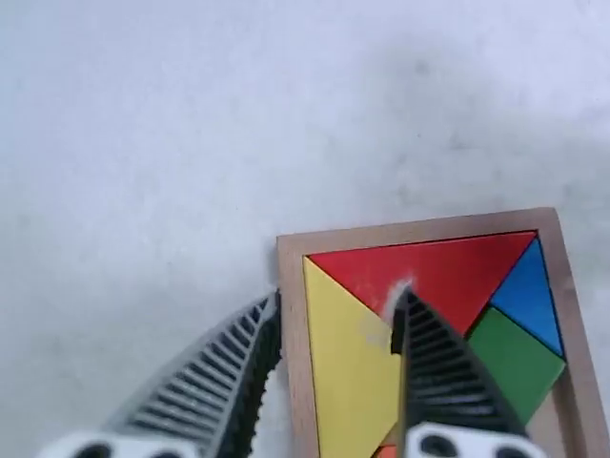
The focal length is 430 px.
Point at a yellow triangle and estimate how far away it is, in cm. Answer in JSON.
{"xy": [349, 372], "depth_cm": 16.6}
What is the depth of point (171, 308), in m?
0.181
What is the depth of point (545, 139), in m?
0.194
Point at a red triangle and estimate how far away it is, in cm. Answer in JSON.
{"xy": [429, 272], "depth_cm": 17.3}
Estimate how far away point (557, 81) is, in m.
0.200
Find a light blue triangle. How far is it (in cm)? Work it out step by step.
Location: (530, 292)
Endpoints: (498, 308), (551, 296)
Size in the image = sqrt((551 - 498)**2 + (308 - 296)**2) = 54 px
Physical size ~ 2.2 cm
Depth = focal length * physical size / size in the image = 430 * 2.2 / 54 = 17.5 cm
